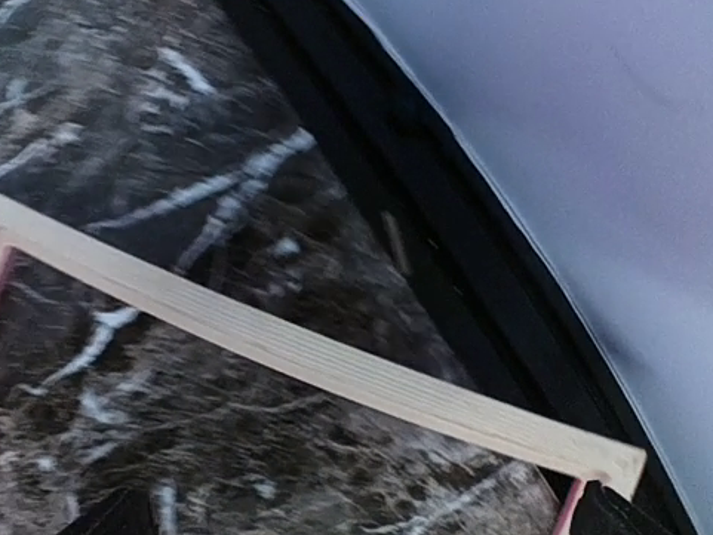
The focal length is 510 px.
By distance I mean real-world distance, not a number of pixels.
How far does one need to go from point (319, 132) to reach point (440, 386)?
0.411ft

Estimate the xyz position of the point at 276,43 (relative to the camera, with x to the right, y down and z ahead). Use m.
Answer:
(-0.041, -0.113, 0.239)

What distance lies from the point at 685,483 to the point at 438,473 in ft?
0.510

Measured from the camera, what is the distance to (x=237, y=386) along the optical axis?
8.22 inches

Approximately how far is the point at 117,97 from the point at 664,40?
0.241 metres

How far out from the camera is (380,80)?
0.252 metres

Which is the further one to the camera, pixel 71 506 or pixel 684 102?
pixel 71 506

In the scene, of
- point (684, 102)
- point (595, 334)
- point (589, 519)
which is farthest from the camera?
point (595, 334)

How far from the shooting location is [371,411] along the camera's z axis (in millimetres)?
207

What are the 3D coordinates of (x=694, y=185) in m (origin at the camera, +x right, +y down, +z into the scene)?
(0.107, -0.026, 0.135)

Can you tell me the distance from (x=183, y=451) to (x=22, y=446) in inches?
3.50

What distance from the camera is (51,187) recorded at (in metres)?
0.224

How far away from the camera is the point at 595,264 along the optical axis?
0.214 metres

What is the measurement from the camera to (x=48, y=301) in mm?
215

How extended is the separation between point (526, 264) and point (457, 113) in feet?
0.278

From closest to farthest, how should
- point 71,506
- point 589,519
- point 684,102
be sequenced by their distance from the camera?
point 589,519
point 684,102
point 71,506

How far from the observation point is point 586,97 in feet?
0.527

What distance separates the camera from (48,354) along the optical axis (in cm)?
21.1

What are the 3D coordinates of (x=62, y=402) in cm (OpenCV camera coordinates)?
(-13.9, 6.4, 20.7)

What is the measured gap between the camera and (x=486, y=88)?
214mm

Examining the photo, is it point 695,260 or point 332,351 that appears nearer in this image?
point 695,260

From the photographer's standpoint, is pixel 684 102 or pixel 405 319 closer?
pixel 684 102

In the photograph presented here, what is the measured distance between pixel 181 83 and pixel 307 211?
0.311 ft
